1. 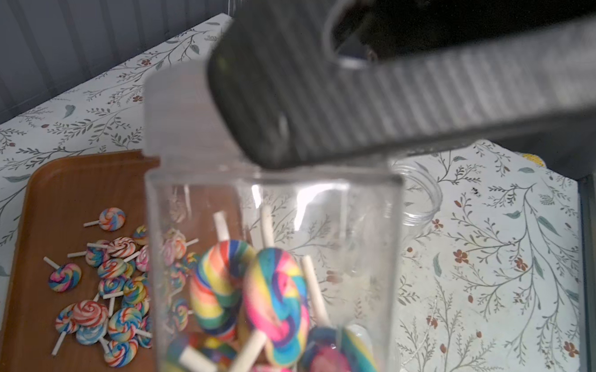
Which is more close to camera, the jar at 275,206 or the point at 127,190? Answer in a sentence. The jar at 275,206 and the point at 127,190 differ in depth, and the closer of them is the jar at 275,206.
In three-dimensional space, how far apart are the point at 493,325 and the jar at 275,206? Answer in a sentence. Between the point at 493,325 and the jar at 275,206, the distance is 38.4 centimetres.
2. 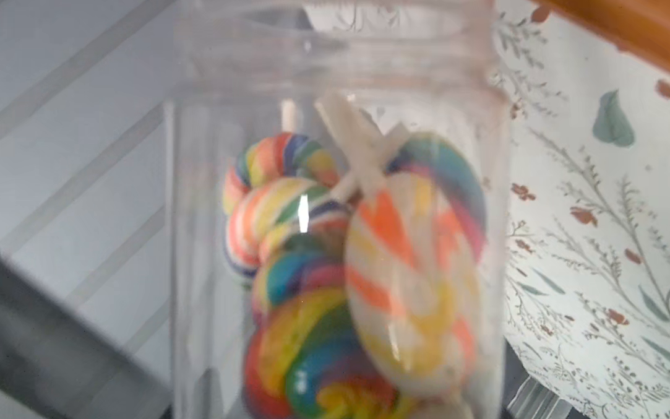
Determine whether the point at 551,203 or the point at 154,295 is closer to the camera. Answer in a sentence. In the depth comparison of the point at 551,203 and the point at 154,295, the closer one is the point at 551,203.
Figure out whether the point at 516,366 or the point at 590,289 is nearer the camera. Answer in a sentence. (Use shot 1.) When the point at 590,289 and the point at 516,366 are compared by distance to the camera, the closer is the point at 516,366.
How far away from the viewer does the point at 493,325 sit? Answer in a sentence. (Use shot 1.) Relative to the camera, the point at 493,325 sits at a depth of 33.4 centimetres.
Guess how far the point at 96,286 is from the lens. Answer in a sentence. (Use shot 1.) By my estimate, the point at 96,286 is 26.0 centimetres from the camera.
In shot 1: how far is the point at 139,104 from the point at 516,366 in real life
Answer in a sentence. Going straight from the point at 516,366 to the point at 139,104 covers 54.5 centimetres.
